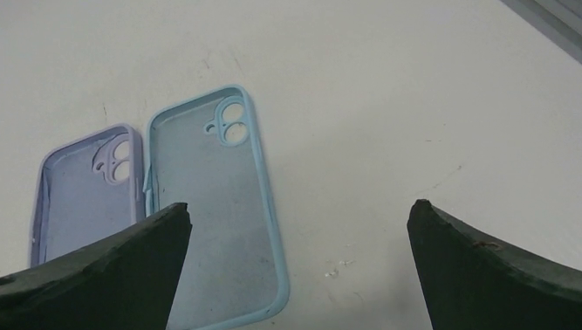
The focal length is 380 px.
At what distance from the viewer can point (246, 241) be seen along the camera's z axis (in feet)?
0.726

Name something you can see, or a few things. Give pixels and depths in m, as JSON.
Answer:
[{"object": "lavender case", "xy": [84, 196], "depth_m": 0.267}]

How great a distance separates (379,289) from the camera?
0.189m

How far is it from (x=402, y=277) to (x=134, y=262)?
0.443 feet

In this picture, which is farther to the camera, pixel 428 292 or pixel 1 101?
pixel 1 101

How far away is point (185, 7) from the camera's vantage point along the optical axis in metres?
0.341

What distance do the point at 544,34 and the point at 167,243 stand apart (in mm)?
250

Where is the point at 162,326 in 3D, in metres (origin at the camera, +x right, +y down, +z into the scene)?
(-0.041, 0.051, 0.121)

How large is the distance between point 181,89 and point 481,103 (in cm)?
21.2

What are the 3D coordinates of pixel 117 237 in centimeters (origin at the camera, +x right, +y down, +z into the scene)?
(-4.8, 2.0, 10.6)

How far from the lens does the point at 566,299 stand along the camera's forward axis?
0.060 meters

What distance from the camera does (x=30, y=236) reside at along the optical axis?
0.258 m

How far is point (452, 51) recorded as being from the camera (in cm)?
24.2

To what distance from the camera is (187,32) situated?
0.324m

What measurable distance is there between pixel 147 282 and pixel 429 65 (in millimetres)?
211

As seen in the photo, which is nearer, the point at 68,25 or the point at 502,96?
the point at 502,96

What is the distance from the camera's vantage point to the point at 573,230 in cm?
17.5

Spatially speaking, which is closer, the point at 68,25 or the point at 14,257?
the point at 14,257
